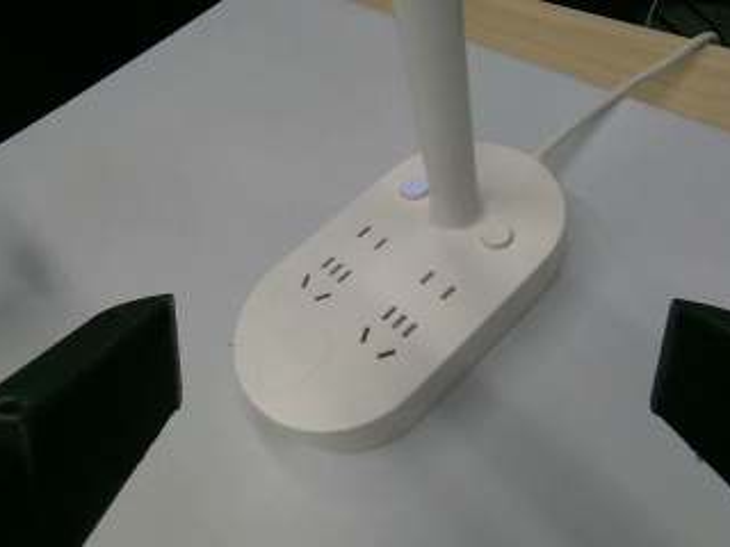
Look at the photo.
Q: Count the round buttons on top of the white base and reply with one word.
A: Two
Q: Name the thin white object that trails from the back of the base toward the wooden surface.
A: It is a power cord.
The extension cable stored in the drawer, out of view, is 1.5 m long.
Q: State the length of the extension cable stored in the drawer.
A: The extension cable is 1.5 m long.
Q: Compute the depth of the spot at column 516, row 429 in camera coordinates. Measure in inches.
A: 8
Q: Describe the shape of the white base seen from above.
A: The base is an elongated oval with rounded ends.
